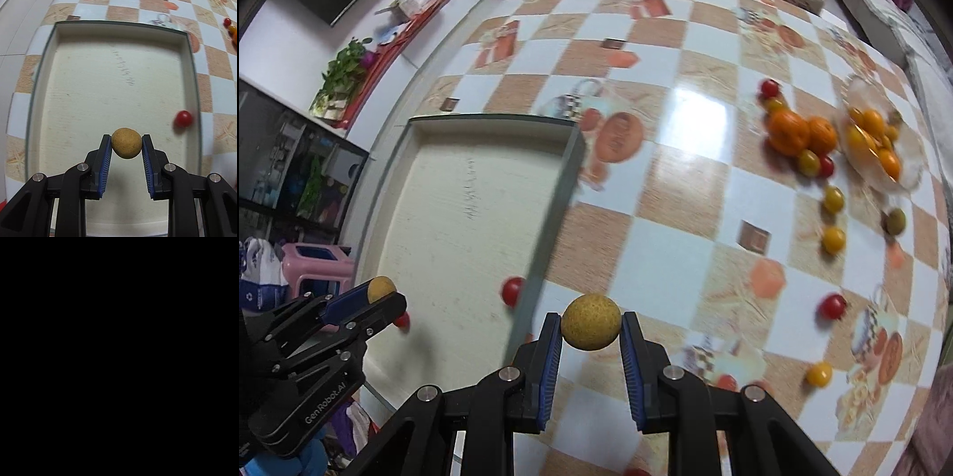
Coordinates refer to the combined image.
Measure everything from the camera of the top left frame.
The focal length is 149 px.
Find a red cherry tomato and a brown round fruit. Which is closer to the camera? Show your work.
Red cherry tomato: at (183, 118), depth ≈ 17.8 cm
Brown round fruit: at (126, 146), depth ≈ 10.4 cm
Comparison: 10.4 < 17.8
Closer to the camera: brown round fruit
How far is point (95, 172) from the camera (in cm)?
7.3
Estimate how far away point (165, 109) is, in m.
0.197
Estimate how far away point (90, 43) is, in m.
0.213
